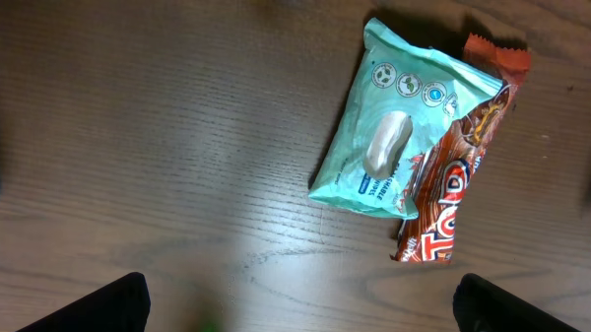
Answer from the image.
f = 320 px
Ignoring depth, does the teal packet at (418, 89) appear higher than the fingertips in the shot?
Yes.
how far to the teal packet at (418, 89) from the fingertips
About 13.6 centimeters.
